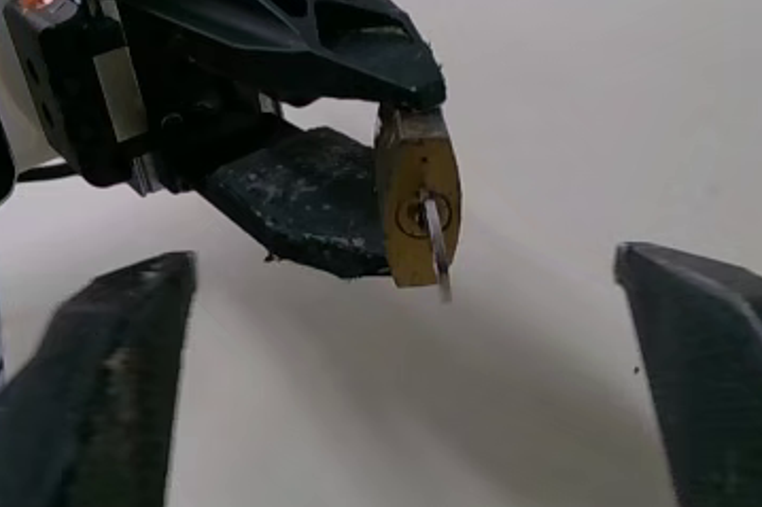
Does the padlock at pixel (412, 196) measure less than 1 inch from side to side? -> yep
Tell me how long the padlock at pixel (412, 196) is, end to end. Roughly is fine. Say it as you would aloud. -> one inch
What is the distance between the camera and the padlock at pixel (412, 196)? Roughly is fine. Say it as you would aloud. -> five inches
